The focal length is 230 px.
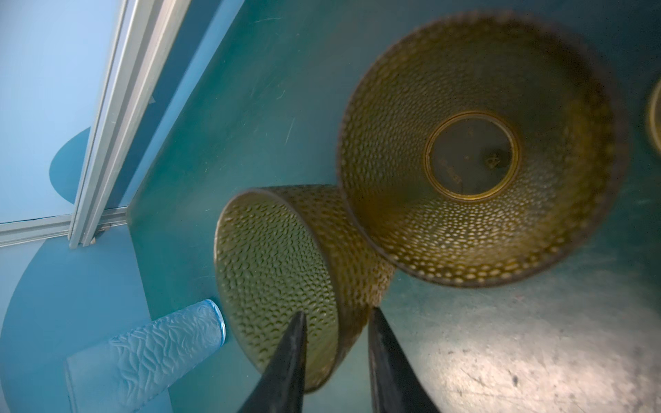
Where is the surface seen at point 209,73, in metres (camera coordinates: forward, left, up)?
(0.282, 0.150, 0.131)

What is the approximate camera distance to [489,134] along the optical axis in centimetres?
12.2

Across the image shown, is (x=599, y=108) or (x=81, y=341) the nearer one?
(x=599, y=108)

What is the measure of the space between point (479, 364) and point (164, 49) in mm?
326

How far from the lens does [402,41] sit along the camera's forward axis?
7.0 cm

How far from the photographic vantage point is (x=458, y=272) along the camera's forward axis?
0.242 feet

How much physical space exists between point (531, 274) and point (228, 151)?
0.284 m

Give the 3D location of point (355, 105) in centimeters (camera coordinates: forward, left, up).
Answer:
(8.1, -0.8, 2.7)

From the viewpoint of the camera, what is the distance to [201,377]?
0.390 metres

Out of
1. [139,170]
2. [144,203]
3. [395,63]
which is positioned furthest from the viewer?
[144,203]

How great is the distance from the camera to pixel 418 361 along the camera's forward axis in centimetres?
16.1

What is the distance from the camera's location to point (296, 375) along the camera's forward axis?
65 mm

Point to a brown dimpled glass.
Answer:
[282,264]

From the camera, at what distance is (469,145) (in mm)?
128

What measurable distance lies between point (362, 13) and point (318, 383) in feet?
0.644

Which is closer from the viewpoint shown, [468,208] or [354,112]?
[354,112]

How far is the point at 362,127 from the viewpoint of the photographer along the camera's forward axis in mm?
89

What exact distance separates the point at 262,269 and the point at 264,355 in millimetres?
37
